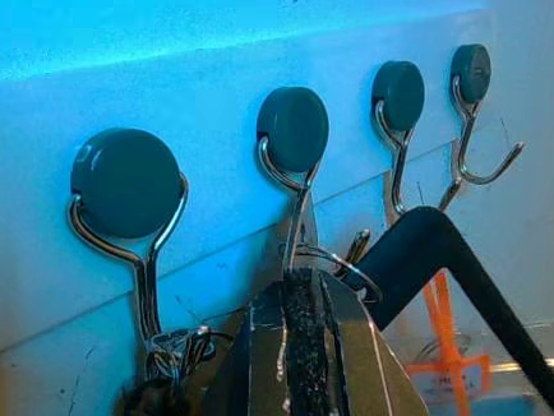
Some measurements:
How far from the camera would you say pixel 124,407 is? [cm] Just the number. 9.8
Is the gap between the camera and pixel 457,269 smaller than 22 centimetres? Yes.
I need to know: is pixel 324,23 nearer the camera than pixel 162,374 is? No.
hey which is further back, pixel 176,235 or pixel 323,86 pixel 323,86
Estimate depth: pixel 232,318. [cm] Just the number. 11.7
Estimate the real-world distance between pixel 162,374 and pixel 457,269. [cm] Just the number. 7.9
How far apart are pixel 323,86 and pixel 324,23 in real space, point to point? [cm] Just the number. 1.5
